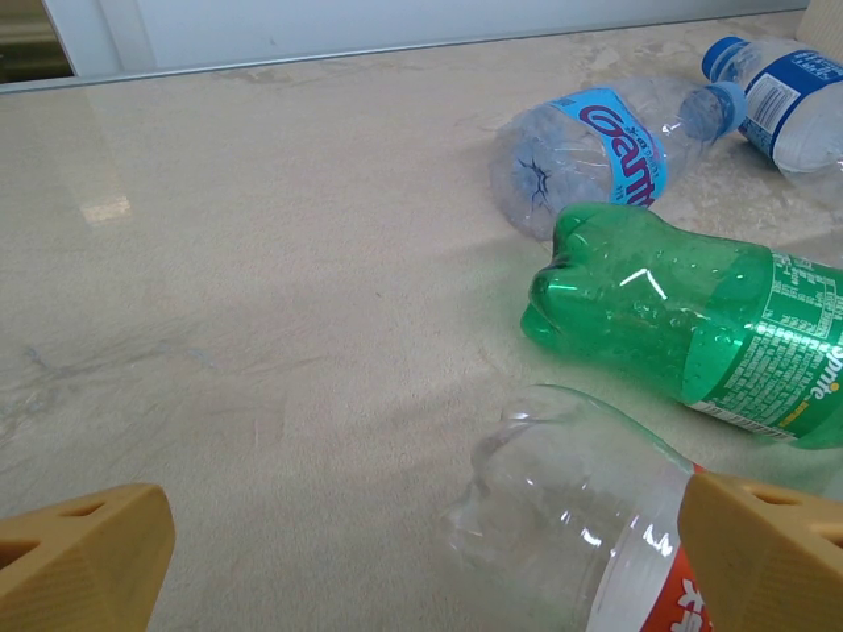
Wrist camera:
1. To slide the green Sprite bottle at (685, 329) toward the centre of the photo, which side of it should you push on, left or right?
Right
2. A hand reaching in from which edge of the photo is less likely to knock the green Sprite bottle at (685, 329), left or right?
Left
